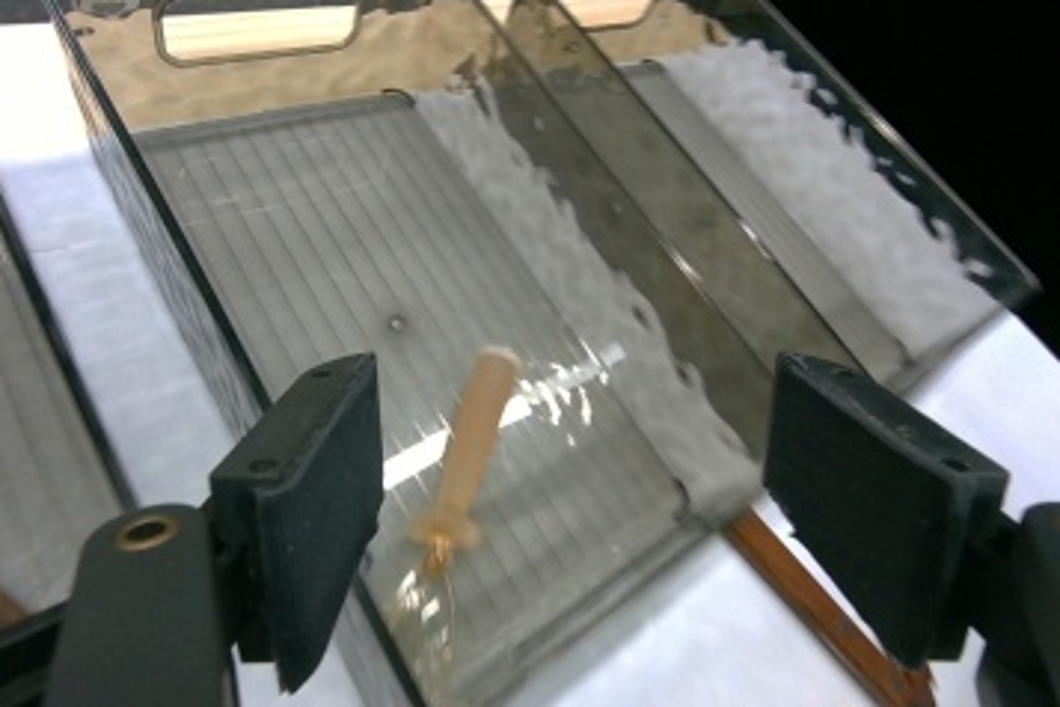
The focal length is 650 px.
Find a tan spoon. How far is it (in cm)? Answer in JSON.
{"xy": [443, 530], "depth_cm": 23.0}
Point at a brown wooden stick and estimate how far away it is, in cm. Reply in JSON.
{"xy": [812, 610], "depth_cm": 25.8}
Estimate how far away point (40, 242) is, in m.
0.23
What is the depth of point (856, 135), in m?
0.36
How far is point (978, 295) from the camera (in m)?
0.34
